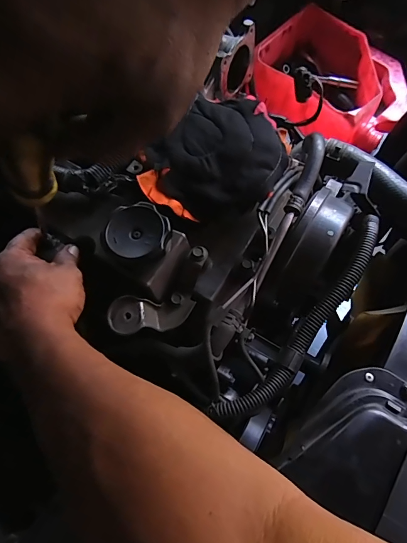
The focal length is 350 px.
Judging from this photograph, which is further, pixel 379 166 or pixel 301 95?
pixel 301 95

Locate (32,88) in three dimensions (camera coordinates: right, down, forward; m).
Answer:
(-0.058, -0.062, 0.120)

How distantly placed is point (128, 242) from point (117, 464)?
204 mm

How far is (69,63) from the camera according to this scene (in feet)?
0.39

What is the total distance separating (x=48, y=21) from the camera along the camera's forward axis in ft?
0.36

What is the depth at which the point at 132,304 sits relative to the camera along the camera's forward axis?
13.84 inches

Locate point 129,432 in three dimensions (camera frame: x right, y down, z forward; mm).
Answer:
(-41, 89, 194)

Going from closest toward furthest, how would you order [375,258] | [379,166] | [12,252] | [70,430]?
[70,430]
[12,252]
[379,166]
[375,258]

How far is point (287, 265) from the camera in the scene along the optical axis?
395 mm

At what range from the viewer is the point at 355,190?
43.2 cm

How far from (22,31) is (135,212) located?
239 mm

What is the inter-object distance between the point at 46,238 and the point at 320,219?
11.72 inches

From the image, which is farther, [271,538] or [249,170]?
[249,170]

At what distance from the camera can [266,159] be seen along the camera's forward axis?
37.9cm

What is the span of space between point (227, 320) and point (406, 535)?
0.24m

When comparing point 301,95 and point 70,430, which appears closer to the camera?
point 70,430

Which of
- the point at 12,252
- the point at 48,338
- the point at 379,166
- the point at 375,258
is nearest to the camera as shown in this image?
the point at 48,338

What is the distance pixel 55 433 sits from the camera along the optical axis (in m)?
0.21

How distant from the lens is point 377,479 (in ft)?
0.98

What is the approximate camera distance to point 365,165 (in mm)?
443

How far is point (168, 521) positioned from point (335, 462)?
0.698 ft

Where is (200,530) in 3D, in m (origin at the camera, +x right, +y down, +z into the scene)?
(-0.001, 0.112, 0.152)

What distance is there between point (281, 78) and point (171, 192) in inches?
14.95
